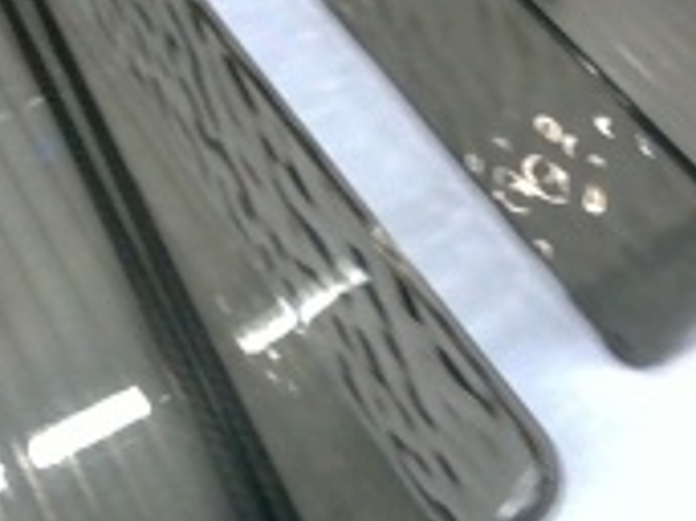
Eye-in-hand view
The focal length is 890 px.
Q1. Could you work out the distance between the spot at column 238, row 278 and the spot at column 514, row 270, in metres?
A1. 0.082

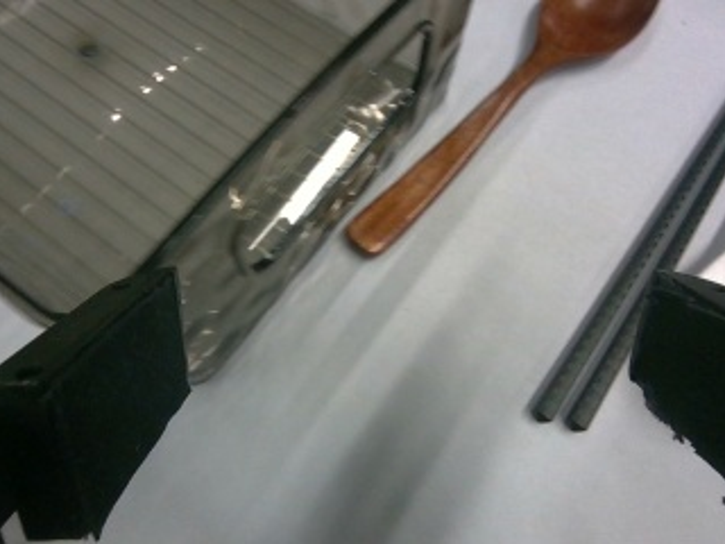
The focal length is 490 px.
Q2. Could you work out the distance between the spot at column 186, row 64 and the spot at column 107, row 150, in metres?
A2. 0.048

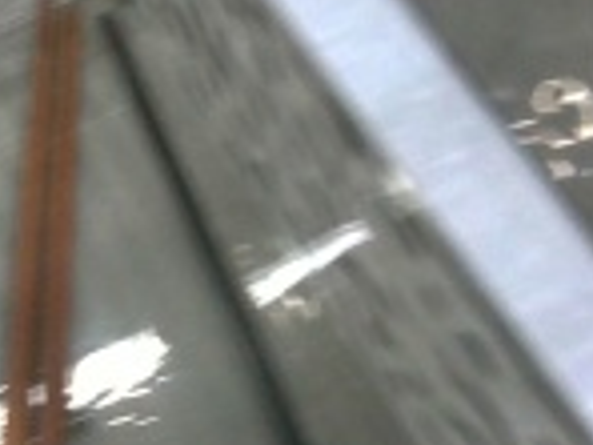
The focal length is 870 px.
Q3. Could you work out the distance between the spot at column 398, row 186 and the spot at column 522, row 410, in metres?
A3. 0.048

